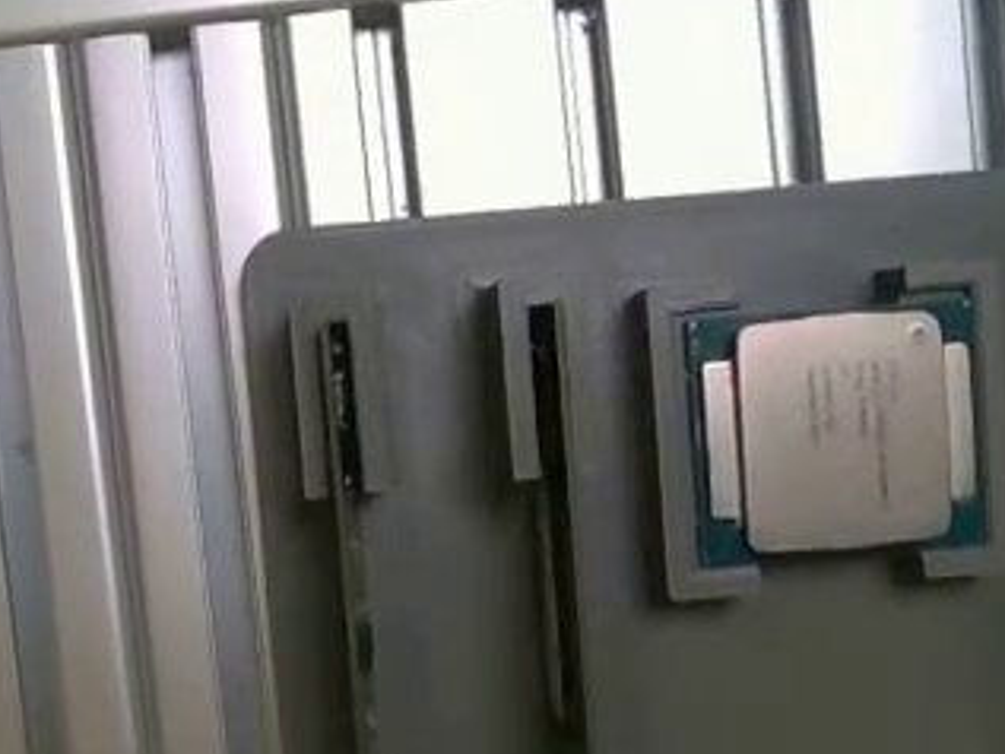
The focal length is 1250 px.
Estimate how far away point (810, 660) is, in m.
0.239
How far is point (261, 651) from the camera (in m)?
0.246
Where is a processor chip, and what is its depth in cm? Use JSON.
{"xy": [848, 419], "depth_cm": 22.3}
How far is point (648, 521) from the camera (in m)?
0.237
